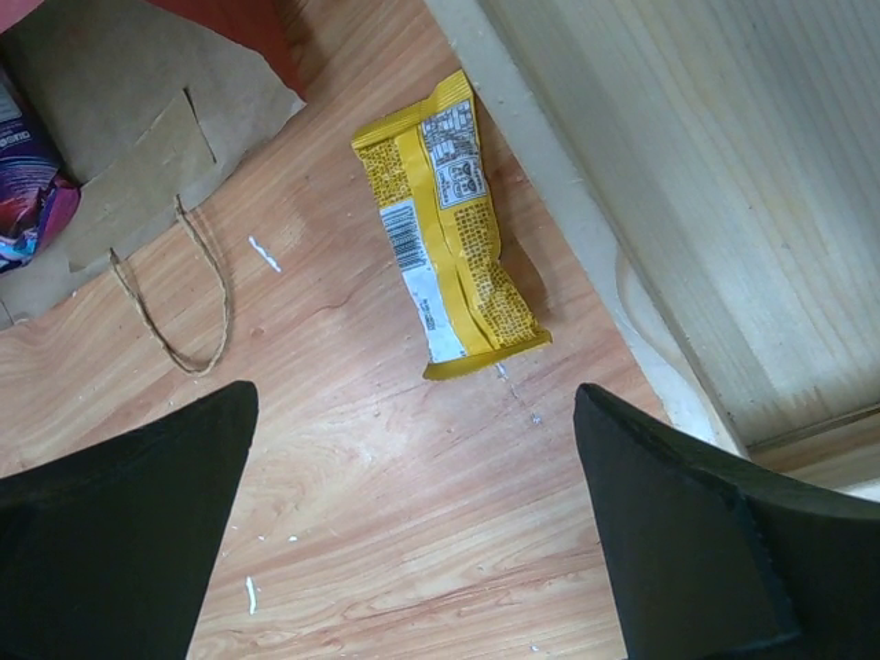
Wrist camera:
<question>If a caption for this image read 'the yellow packet @ (x=420, y=151) is on the right, the purple packet @ (x=37, y=198) is on the left', would the caption contain an error?</question>
<answer>No.</answer>
<question>To move the view from the yellow packet @ (x=420, y=151) over to the purple packet @ (x=37, y=198), should the frame pan right or left?</question>
<answer>Left.</answer>
